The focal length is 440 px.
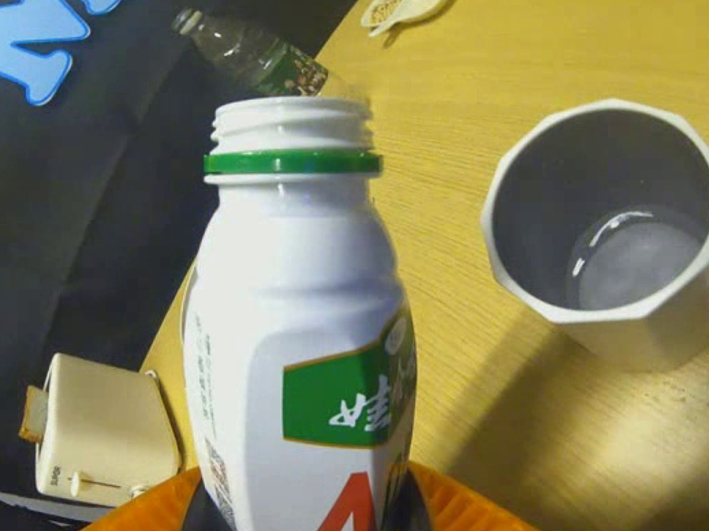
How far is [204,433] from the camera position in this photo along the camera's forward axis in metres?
0.094

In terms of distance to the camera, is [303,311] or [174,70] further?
[174,70]

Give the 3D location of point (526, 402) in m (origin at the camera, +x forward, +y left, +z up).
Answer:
(0.204, -0.090, -0.079)

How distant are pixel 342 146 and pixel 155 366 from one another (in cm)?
68.0

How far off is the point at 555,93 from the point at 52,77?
725 millimetres

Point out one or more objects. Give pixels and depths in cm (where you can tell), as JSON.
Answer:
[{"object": "white faceted cup", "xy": [609, 231]}, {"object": "clear plastic water bottle", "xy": [252, 55]}, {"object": "wooden table", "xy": [657, 19]}, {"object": "white bottle", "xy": [299, 361], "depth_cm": 8.3}]

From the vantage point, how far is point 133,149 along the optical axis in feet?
2.152

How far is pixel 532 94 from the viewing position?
0.999 ft

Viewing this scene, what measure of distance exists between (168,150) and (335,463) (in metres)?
0.734

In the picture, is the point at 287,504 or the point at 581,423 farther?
the point at 581,423

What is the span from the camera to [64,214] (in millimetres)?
623

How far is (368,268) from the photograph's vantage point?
0.295 feet

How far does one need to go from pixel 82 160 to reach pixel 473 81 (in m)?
0.613

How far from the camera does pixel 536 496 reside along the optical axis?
0.170 meters

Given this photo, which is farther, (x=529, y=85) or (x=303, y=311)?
(x=529, y=85)

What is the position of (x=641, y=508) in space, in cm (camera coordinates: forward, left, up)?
(13.1, -13.1, -11.8)

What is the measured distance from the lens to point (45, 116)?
55.3cm

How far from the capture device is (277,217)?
0.278ft
